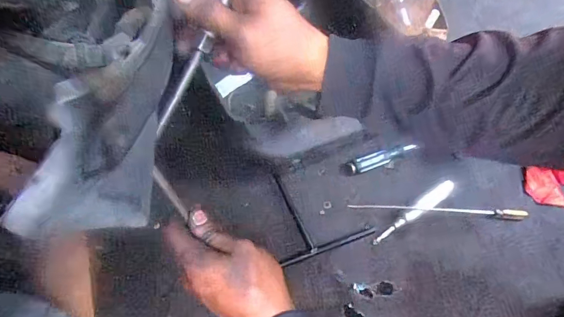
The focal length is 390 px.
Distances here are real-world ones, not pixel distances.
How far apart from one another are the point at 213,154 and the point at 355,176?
9.60 inches

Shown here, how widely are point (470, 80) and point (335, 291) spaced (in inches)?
13.58

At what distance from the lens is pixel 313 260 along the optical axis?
1.835ft

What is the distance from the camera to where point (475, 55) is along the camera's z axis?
30.2 cm

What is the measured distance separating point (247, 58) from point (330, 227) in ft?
1.156

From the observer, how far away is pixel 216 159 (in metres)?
0.573

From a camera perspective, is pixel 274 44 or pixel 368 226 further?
pixel 368 226

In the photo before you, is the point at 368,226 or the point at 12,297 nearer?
the point at 12,297

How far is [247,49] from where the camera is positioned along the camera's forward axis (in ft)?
1.003

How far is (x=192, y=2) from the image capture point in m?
0.304

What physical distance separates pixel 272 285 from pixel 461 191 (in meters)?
0.454

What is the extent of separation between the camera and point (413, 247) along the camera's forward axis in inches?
23.76

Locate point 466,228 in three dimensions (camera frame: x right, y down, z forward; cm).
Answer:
(29.4, 11.2, 63.1)

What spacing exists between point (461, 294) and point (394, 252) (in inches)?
4.05

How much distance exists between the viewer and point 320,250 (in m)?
0.568

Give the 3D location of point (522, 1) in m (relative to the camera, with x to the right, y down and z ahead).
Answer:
(0.740, -0.484, 1.217)

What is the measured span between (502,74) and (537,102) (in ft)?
0.110

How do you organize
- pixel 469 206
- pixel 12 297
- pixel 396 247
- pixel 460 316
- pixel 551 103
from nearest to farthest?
1. pixel 12 297
2. pixel 551 103
3. pixel 460 316
4. pixel 396 247
5. pixel 469 206

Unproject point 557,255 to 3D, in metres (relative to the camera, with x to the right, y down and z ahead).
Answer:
(0.410, 0.144, 0.592)

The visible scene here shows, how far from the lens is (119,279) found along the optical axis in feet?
1.215

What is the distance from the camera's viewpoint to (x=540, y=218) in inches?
25.04

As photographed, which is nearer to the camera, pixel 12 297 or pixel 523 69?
pixel 12 297

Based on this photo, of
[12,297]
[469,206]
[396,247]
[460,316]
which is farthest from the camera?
[469,206]
